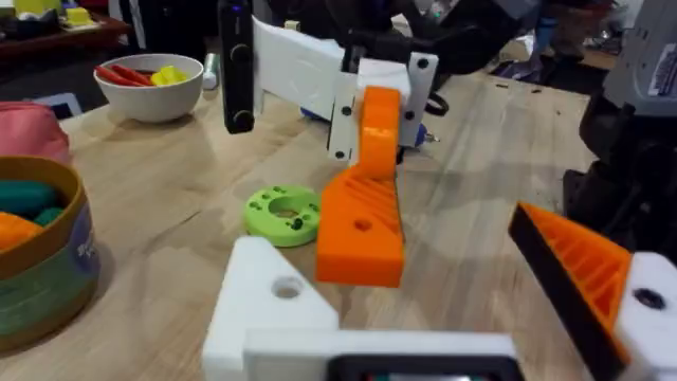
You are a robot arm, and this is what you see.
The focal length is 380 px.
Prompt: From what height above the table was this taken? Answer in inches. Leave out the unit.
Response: 11.1

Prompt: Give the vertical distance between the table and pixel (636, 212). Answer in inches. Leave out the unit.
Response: 2.1

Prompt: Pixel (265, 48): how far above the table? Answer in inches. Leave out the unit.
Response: 7.3

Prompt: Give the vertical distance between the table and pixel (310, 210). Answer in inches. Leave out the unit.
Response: 0.8

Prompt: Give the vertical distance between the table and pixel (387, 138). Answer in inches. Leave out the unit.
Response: 7.5

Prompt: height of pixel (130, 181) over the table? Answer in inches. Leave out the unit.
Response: 0.0

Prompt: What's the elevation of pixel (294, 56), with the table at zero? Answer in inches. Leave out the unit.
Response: 7.3

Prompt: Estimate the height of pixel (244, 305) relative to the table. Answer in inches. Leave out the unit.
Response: 7.9

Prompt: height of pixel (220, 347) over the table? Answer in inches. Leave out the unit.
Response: 7.9

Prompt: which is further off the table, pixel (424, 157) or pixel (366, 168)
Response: pixel (366, 168)

